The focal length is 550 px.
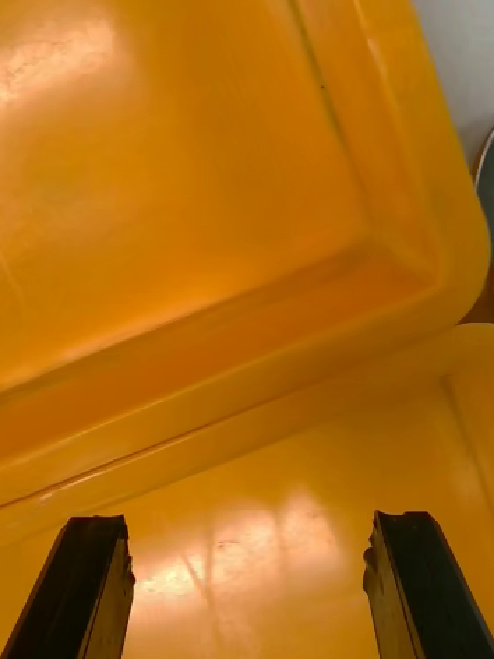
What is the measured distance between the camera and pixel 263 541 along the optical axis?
0.281 m

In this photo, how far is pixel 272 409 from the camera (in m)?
0.185

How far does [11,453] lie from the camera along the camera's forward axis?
195 mm

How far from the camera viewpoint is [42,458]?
0.190 meters

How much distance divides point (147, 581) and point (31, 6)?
267mm

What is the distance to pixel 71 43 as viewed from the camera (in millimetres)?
204

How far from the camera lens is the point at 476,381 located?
0.198 meters

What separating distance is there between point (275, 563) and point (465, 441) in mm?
111

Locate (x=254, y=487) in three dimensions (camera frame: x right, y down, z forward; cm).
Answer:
(0.4, 7.5, 27.1)

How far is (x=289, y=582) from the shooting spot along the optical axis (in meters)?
0.290

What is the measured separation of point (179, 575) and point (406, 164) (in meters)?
0.229

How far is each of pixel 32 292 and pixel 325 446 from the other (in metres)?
0.150

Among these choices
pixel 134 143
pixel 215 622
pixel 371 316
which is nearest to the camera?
pixel 371 316

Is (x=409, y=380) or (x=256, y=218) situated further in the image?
(x=256, y=218)

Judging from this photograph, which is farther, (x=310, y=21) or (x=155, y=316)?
(x=155, y=316)

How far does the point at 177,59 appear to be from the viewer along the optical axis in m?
0.206

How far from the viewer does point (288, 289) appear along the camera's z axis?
0.738 feet

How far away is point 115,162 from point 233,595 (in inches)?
8.65

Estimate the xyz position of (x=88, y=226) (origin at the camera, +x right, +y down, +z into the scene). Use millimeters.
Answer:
(-67, -43, 228)

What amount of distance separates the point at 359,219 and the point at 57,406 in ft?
0.468

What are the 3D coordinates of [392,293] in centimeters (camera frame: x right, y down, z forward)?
(4.8, -1.2, 18.1)

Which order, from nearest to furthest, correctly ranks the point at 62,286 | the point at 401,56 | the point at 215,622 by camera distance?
the point at 401,56, the point at 62,286, the point at 215,622

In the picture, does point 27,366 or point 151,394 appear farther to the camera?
point 27,366
